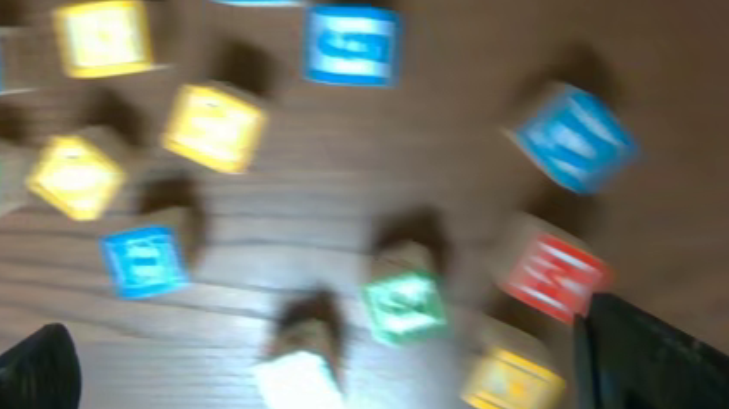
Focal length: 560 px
**Question:** Would a 10 inches advance of the TCP along its approach vector fall short of the yellow cube at 102,28? Yes or no?
**Answer:** no

**Question:** Along the hand's own axes, what displacement gets it to the block at 353,37 in inches?
**Answer:** right: 0.6 inches, up: 0.8 inches, forward: 5.8 inches

**Question:** What side-to-side motion aligns the claw with the yellow cube at 102,28 in inches?
**Answer:** left: 3.5 inches

**Question:** How far above or below the gripper's pointing line does the yellow cube at 102,28 sit in the in-hand camera in inches?
**Answer:** up: 0.8 inches

